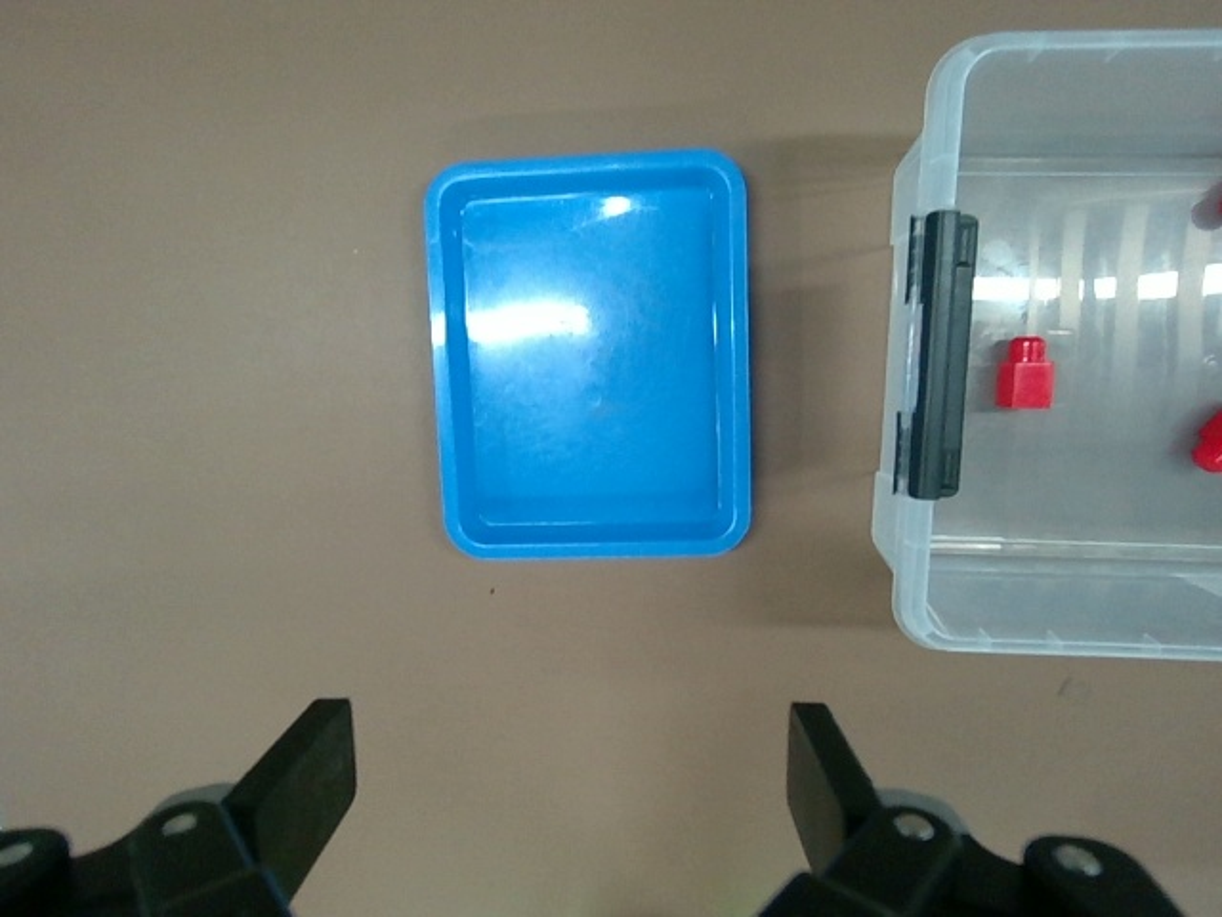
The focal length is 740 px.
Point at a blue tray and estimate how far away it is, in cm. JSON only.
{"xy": [587, 276], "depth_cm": 62.9}
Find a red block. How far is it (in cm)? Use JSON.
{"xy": [1024, 377], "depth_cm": 58.1}
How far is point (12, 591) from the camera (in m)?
0.703
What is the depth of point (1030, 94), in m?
0.478
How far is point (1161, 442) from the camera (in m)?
0.615
